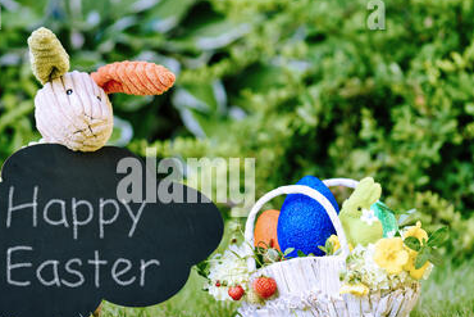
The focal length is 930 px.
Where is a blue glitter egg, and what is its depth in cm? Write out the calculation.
Position in the image: (305, 221)
Edge pixels: (294, 257), (317, 177)
Apparent size = √((317 - 294)² + (257 - 177)²) = 83 px
True size ≈ 9.7 cm
Distance from the camera = focal length · true size / apparent size = 930 · 9.7 / 83 = 108.7 cm
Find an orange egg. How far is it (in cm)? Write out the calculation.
Position in the image: (267, 229)
Edge pixels: (265, 247), (269, 209)
Apparent size = √((269 - 265)² + (247 - 209)²) = 38 px
True size ≈ 4.6 cm
Distance from the camera = focal length · true size / apparent size = 930 · 4.6 / 38 = 112.6 cm
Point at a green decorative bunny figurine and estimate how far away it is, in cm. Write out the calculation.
Position in the image: (361, 213)
Edge pixels: (358, 244), (365, 177)
Apparent size = √((365 - 358)² + (244 - 177)²) = 67 px
True size ≈ 7.9 cm
Distance from the camera = focal length · true size / apparent size = 930 · 7.9 / 67 = 109.7 cm
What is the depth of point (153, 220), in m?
1.094
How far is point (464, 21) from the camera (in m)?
1.494
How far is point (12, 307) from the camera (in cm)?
106.0
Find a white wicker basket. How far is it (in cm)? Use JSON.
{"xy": [319, 285], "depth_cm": 104.5}
